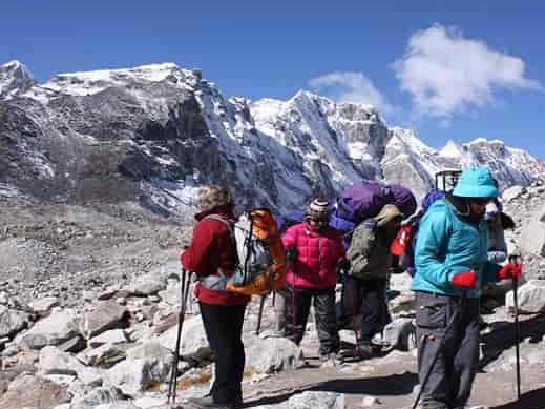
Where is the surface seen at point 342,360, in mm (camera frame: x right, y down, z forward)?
(876, 1928, 8397)

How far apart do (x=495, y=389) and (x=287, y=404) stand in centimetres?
227

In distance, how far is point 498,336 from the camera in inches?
333

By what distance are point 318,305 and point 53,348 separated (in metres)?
4.84

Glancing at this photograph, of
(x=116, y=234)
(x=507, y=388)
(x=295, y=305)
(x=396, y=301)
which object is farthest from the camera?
(x=116, y=234)

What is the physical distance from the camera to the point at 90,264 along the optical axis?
27310mm

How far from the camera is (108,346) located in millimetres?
10641

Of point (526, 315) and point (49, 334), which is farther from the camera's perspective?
point (49, 334)

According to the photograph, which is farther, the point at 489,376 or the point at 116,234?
the point at 116,234

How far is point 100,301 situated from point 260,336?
727 centimetres

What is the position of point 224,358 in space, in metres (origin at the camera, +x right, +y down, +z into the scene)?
(-0.44, 1.42, 6.36)

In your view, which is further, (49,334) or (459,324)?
(49,334)

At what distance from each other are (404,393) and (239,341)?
6.46 ft

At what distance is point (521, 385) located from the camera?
690cm

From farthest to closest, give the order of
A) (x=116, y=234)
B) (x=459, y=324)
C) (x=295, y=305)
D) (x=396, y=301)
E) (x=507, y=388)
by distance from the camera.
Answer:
(x=116, y=234)
(x=396, y=301)
(x=295, y=305)
(x=507, y=388)
(x=459, y=324)

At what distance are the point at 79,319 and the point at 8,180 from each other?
2832 inches

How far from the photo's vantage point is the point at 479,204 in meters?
5.58

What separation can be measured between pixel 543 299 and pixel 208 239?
17.0 ft

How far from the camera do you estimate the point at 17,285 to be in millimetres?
22468

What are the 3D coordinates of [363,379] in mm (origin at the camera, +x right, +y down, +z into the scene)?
(1051, 2001, 7754)

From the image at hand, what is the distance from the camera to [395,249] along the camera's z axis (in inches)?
300

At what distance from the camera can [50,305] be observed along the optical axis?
1528 cm

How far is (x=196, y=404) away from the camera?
6.52 metres
